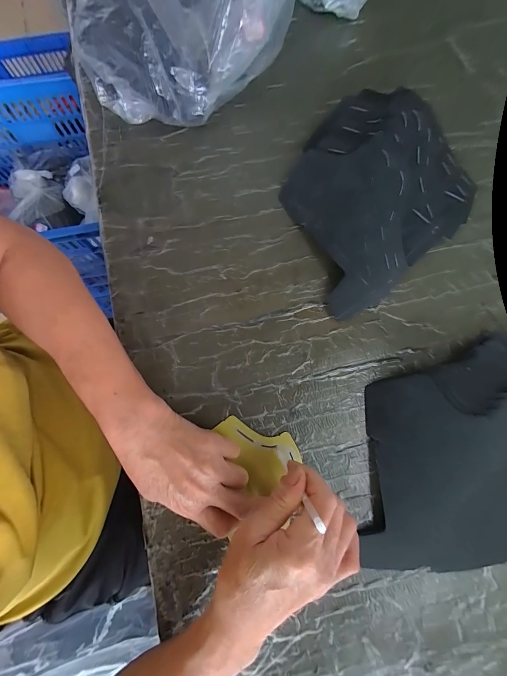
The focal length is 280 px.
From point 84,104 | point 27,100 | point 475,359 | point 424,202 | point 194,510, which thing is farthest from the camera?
point 27,100

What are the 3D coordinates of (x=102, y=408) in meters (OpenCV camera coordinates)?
(-0.124, 0.058, 0.228)

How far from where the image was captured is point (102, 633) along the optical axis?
437mm

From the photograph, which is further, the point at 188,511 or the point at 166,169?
the point at 166,169

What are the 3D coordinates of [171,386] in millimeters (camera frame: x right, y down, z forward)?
(-88, 53, 300)

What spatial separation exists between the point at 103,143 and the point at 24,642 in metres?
0.732

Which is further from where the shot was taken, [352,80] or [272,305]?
[352,80]

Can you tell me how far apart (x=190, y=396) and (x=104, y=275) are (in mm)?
548

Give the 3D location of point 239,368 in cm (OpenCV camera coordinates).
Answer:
(-1.5, 3.4, 30.6)

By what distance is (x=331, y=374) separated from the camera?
1.012ft

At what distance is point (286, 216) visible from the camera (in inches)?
13.51

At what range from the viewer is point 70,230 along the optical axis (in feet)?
1.764

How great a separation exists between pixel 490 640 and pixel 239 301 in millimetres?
406

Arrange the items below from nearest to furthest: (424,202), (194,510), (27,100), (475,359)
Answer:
(194,510), (475,359), (424,202), (27,100)

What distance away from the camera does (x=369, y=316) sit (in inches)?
12.71

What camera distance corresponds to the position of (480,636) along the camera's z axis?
0.259 m

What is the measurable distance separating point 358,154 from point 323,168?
0.128ft

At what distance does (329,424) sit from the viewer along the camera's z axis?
0.298m

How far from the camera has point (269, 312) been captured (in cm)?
32.2

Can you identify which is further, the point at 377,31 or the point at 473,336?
the point at 377,31

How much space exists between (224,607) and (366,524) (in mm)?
163

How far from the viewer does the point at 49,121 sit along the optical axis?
2.236ft

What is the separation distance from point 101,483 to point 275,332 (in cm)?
24.9
